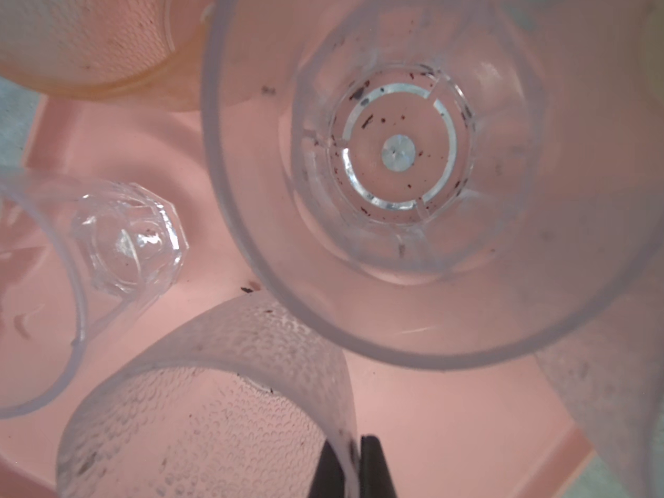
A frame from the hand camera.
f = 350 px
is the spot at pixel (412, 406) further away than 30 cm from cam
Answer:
no
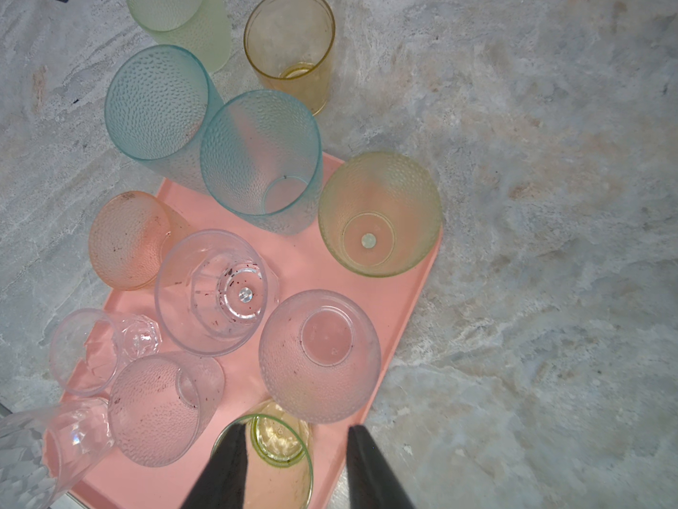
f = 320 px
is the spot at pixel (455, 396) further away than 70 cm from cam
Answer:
no
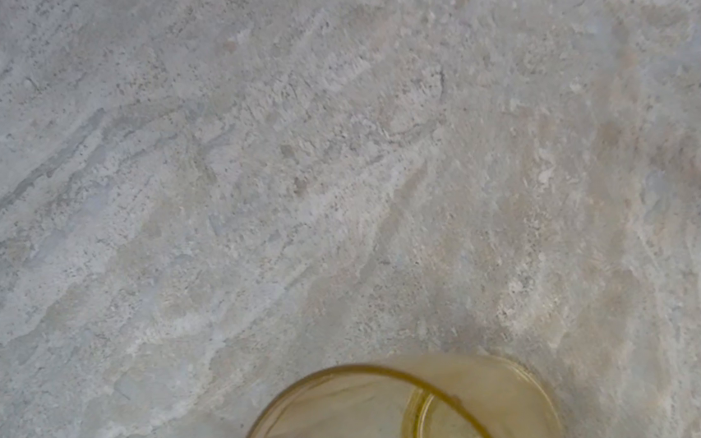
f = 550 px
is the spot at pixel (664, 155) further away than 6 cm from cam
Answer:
yes
